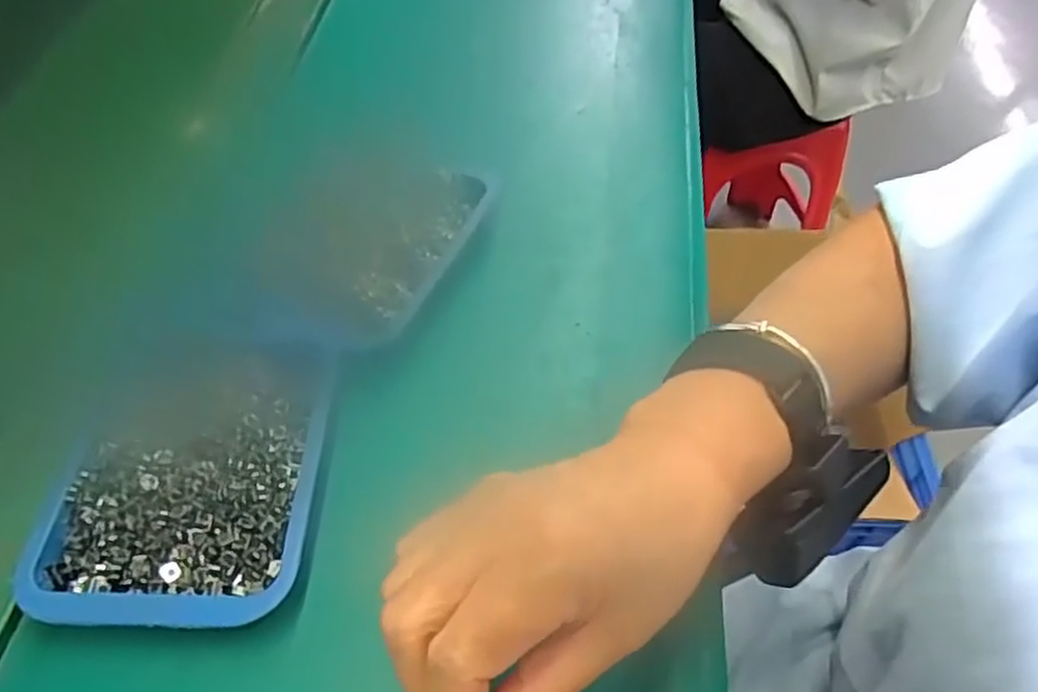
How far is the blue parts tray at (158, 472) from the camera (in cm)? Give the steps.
Edge pixels: (29, 538), (308, 538)
Real size ≈ 13.2 cm
Size in pixels = 308 − 29 = 279 px
Focal length ≈ 720 px
Distance from the camera = focal length × real size / size in pixels = 720 × 13.2 / 279 = 34.1 cm
